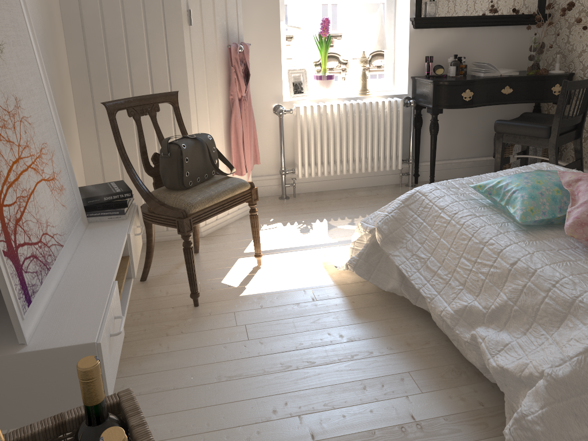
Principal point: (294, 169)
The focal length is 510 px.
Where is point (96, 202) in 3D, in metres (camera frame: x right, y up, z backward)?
(-0.81, -0.13, -2.07)

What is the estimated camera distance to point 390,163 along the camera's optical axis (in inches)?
149

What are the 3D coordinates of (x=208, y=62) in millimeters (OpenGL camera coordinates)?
(-497, 621, -2933)

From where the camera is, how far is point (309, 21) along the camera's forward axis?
3765 millimetres

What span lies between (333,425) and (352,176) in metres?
2.44

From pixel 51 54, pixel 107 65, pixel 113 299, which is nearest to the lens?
pixel 113 299

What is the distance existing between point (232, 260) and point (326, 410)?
121 centimetres

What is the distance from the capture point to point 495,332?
151 centimetres

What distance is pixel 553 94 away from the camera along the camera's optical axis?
11.7 ft

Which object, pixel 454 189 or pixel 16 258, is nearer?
pixel 16 258

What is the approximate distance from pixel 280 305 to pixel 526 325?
3.63 ft

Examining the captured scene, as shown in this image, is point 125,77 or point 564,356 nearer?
point 564,356

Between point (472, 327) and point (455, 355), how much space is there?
310 mm

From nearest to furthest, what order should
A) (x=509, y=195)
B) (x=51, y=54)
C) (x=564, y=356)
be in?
(x=564, y=356) → (x=509, y=195) → (x=51, y=54)

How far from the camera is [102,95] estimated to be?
2742mm

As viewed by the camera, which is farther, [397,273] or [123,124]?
[123,124]

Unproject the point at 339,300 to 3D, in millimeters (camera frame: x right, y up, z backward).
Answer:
(205, -587, -2280)

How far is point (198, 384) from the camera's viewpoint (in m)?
1.76

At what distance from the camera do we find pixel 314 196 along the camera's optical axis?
12.2 ft

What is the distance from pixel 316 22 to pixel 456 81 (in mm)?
1114

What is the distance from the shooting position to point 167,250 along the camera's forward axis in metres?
2.88

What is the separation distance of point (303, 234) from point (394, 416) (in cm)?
152

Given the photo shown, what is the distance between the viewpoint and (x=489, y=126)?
401cm
